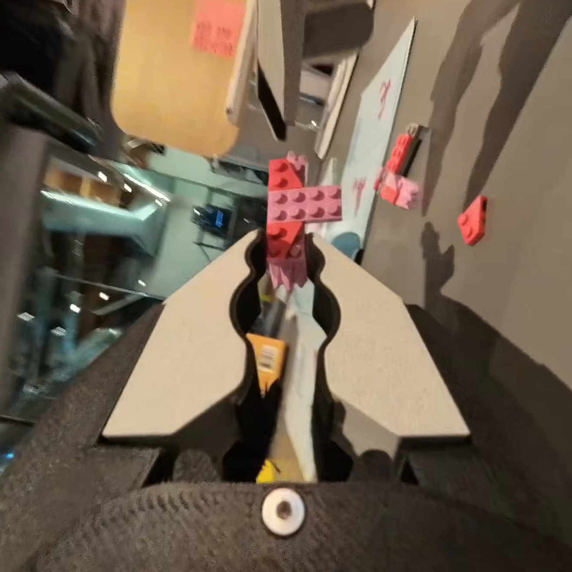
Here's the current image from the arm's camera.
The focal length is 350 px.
> How far is the spot at <276, 143> beyond the spot at <373, 308> as seen from the camera?
[A] 2525 mm
[B] 6946 mm
[C] 4187 mm
C
> the depth at the spot at <96, 212>?
[A] 4697 mm
[B] 7944 mm
[C] 13434 mm
[D] 2778 mm
A
> What depth would a depth sensor at the camera report for the spot at <354, 203>?
[A] 1075 mm
[B] 1949 mm
[C] 327 mm
[D] 593 mm
C
> Estimate the distance that separates the spot at <428, 385> and the spot at <96, 212>.
[A] 899 mm
[B] 5383 mm
[C] 2964 mm
[D] 1632 mm
B
> Report the depth value at the spot at <500, 408>.
[A] 35 mm
[B] 70 mm
B
> Between the spot at <312, 470> and the spot at <428, 385>, which is nearer the lens?
[A] the spot at <428, 385>
[B] the spot at <312, 470>
A
